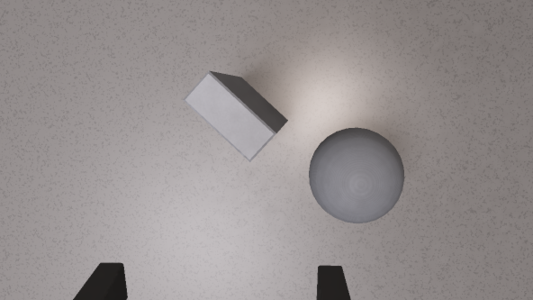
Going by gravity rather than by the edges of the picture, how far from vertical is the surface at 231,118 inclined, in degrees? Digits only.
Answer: 90
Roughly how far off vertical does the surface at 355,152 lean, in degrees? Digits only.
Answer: 53
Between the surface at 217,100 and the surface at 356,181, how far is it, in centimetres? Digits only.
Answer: 7.3
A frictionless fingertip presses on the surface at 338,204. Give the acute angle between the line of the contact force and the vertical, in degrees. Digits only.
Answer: 37
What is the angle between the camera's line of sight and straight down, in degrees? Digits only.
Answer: 10
